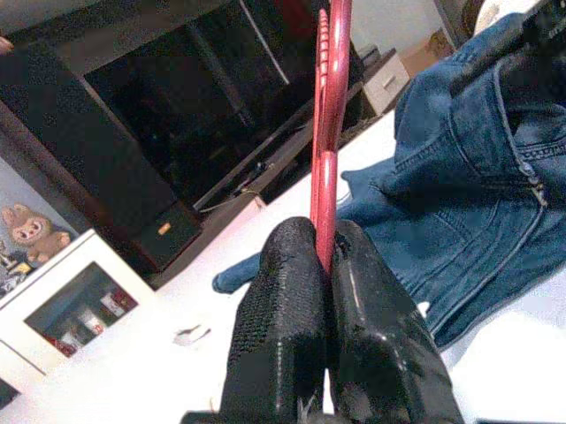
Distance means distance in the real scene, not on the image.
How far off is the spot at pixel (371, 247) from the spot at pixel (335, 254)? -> 0.8 centimetres
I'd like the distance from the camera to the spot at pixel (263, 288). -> 6.8 centimetres
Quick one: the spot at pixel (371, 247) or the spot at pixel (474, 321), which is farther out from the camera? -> the spot at pixel (474, 321)
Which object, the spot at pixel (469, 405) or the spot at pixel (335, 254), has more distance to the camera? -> the spot at pixel (469, 405)
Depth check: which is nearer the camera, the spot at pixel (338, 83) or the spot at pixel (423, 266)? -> the spot at pixel (338, 83)
